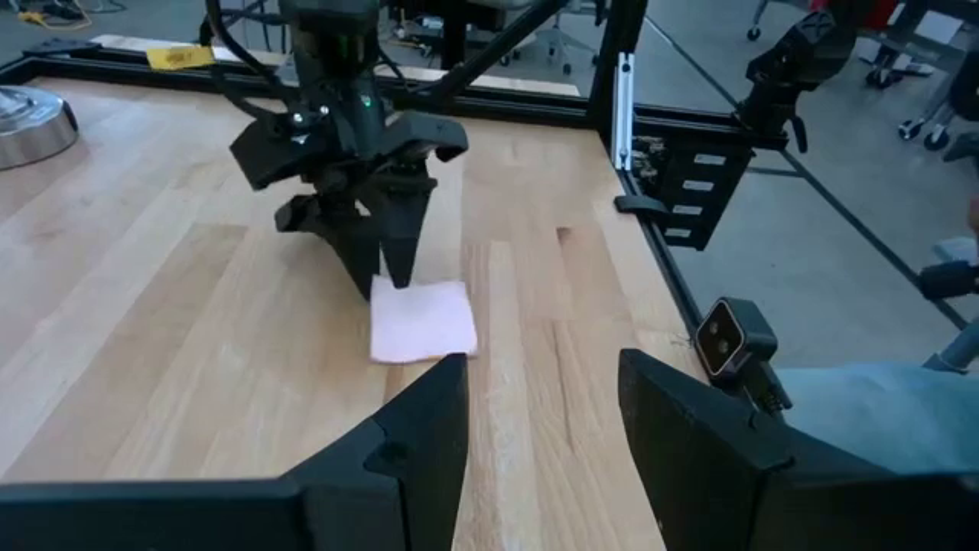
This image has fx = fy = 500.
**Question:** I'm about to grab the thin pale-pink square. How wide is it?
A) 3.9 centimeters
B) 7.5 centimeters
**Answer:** B

